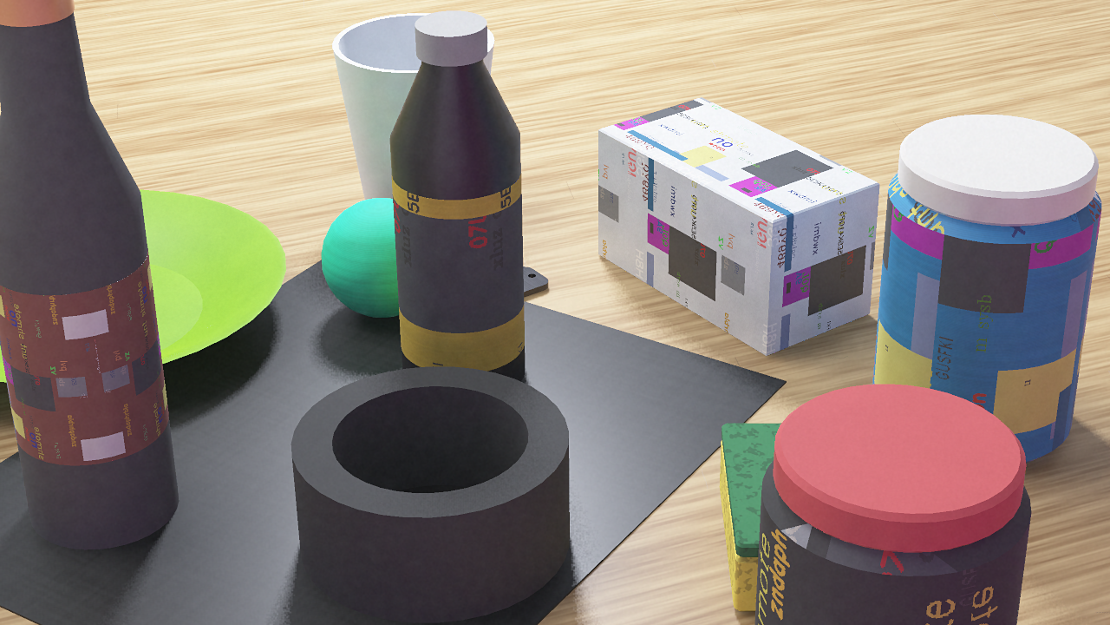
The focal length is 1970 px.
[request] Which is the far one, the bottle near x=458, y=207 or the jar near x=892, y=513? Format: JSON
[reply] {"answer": "bottle"}
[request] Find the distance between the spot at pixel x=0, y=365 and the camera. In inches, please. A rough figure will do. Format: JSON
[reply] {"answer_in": 35}
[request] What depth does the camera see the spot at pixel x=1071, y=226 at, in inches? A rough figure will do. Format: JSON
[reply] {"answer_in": 31}
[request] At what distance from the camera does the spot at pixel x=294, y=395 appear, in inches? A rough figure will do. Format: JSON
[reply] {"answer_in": 35}
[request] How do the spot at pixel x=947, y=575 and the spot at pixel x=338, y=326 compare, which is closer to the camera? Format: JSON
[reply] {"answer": "spot at pixel x=947, y=575"}
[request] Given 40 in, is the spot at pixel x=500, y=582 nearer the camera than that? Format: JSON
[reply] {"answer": true}
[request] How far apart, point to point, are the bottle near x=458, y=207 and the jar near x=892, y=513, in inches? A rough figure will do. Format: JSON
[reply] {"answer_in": 11}
